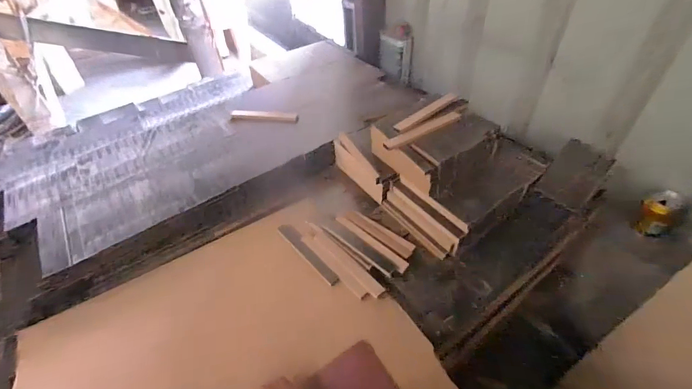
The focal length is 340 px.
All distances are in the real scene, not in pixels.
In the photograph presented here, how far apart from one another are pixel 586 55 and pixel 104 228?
1.027 meters

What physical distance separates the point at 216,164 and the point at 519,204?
2.112 feet

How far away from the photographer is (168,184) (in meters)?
0.730

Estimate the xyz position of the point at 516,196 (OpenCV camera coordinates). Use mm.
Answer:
(331, 4, 669)

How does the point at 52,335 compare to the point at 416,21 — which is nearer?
the point at 52,335

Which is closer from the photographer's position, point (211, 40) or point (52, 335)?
point (52, 335)

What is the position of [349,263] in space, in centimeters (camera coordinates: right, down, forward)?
(0.6, 12.8, 63.1)

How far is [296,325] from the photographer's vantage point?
0.574 meters

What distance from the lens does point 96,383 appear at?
52.3 centimetres

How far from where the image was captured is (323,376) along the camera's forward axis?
1.608 ft

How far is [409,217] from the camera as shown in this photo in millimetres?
698

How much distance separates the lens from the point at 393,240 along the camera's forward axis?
65.2 centimetres

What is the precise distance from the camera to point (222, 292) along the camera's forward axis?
2.005 feet

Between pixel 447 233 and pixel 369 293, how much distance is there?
0.600ft

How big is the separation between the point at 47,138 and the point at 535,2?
1388 mm

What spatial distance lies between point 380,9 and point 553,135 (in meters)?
0.694

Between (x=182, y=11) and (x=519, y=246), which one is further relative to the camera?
(x=182, y=11)

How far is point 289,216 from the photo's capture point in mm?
757

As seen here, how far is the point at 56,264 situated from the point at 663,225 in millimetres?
1220

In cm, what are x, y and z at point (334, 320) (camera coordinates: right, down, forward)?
(-1.9, 21.2, 57.6)

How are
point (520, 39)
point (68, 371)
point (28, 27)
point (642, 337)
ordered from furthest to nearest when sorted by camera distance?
point (28, 27) → point (520, 39) → point (642, 337) → point (68, 371)

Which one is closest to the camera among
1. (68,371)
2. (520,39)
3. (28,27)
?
(68,371)

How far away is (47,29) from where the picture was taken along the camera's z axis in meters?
1.296
